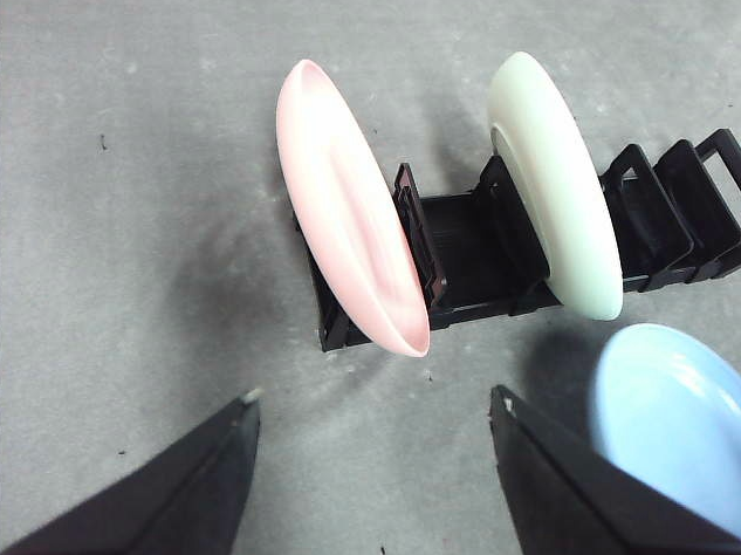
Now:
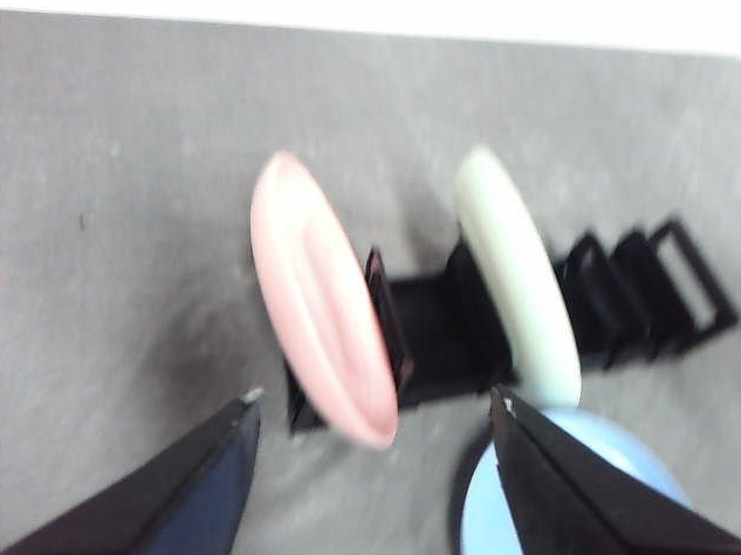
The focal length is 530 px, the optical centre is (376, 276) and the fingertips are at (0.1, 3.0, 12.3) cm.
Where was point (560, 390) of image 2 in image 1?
[599, 306]
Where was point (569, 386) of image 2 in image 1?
[610, 302]
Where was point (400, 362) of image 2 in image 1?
[432, 280]
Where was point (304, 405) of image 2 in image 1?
[337, 321]
